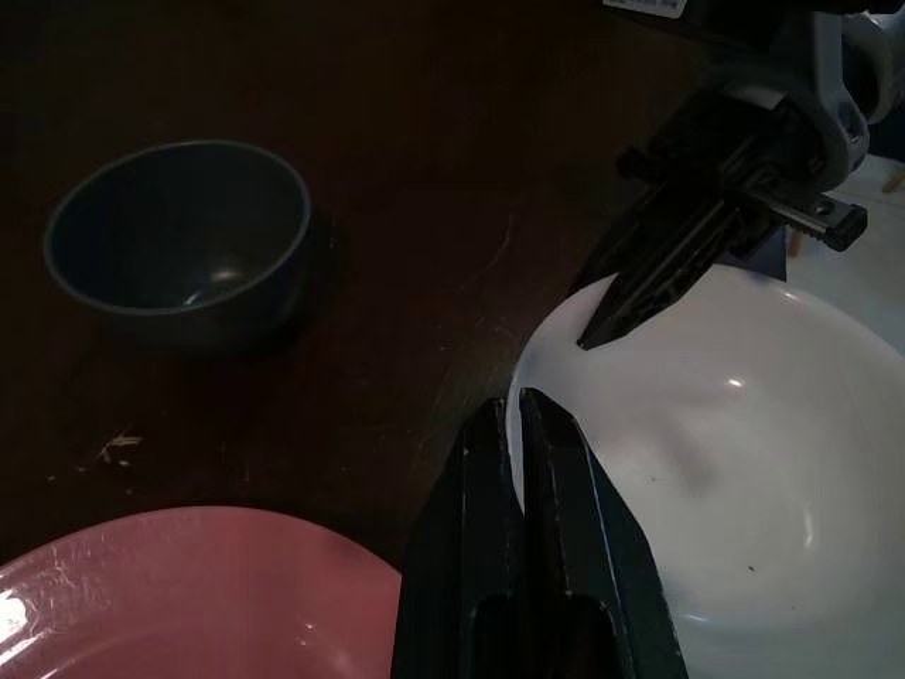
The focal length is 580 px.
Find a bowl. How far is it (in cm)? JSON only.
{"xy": [202, 283], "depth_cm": 28.4}
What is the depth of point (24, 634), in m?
0.19
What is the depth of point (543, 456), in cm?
8.4
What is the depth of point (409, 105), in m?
0.41
